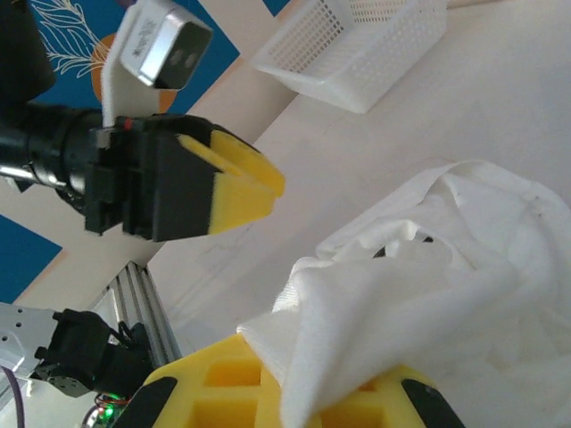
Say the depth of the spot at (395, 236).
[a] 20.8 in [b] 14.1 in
b

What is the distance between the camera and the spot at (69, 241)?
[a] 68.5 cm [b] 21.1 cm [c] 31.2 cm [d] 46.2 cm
a

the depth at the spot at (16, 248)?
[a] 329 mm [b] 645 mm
b

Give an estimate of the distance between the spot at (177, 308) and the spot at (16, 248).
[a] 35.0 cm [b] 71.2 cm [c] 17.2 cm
a

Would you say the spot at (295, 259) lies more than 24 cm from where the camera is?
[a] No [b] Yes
b

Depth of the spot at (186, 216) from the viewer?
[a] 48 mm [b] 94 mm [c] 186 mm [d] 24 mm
c

